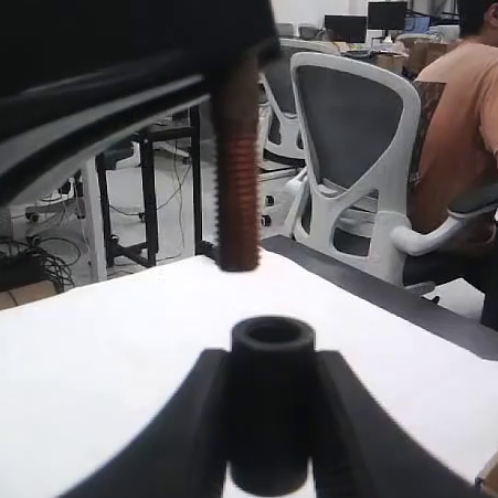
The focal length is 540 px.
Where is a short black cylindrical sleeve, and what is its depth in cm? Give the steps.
Position in the image: (272, 403)
Edges: (266, 496), (273, 317)
Apparent span = sqrt((273 - 266)**2 + (496 - 317)**2) = 179 px
Physical span ~ 3.6 cm
Distance from the camera = focal length * physical span / apparent span = 540 * 3.6 / 179 = 10.9 cm
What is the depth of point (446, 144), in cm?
146.4
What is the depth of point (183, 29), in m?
0.090
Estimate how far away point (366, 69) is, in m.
1.288
